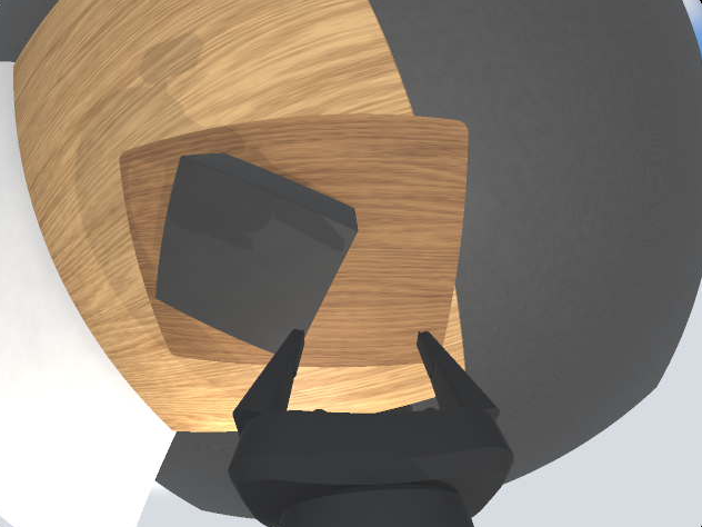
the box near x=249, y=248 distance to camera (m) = 0.23
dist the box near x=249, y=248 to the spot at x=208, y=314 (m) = 0.09
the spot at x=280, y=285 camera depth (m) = 0.24
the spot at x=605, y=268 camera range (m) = 1.31
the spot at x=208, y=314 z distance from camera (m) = 0.26
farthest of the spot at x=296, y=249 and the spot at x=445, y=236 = spot at x=445, y=236
